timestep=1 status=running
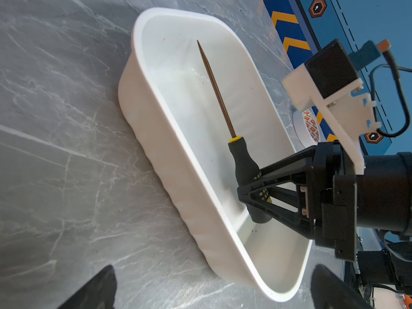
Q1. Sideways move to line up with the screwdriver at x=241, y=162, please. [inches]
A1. right by 1.1

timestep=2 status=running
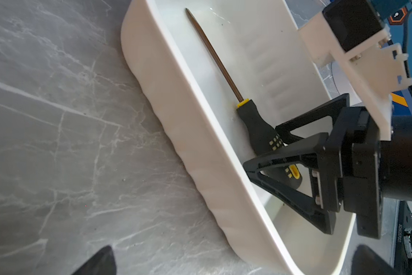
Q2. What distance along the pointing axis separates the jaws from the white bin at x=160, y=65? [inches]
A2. 3.3

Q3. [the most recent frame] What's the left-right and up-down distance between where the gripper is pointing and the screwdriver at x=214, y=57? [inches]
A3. left by 0.8, up by 1.2

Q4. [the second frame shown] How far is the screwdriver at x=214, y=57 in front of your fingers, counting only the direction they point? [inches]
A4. 7.2

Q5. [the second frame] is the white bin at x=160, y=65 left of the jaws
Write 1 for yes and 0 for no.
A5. 1

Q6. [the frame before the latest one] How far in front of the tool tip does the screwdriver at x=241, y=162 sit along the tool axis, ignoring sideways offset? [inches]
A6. 5.3

